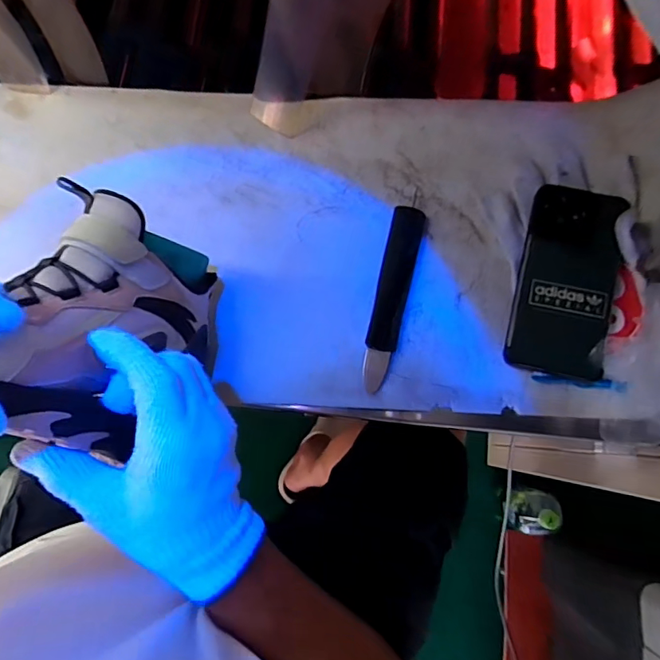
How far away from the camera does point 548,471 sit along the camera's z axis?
27.39 inches

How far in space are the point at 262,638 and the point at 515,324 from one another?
0.30 metres

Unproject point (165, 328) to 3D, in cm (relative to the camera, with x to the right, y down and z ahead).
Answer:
(-12.0, -0.1, 36.0)

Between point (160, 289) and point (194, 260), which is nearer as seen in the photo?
point (160, 289)

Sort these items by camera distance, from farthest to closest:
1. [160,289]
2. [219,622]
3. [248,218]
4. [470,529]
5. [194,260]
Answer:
[470,529] > [248,218] > [194,260] > [160,289] > [219,622]

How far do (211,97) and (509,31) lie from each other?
12.89 inches

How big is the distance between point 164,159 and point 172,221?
0.06 meters

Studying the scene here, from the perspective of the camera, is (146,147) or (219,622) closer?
(219,622)

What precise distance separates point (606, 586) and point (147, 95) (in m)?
0.87

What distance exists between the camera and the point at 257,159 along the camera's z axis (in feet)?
1.54

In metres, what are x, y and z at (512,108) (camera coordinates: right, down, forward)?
(0.177, -0.215, 0.479)

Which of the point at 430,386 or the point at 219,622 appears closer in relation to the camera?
the point at 219,622

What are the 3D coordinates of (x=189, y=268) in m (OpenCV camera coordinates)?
(-0.116, -0.051, 0.406)

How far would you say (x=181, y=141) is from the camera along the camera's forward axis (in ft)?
1.57

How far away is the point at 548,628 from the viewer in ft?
2.87

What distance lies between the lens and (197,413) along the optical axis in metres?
0.30

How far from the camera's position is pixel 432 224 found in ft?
1.49

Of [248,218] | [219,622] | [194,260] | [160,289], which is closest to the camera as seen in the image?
[219,622]

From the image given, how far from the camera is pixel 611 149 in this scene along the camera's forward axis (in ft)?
1.47

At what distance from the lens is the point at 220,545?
0.31 meters

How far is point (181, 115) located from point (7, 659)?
1.449 feet

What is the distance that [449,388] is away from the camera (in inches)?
16.66

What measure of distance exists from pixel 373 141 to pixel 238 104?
135 mm
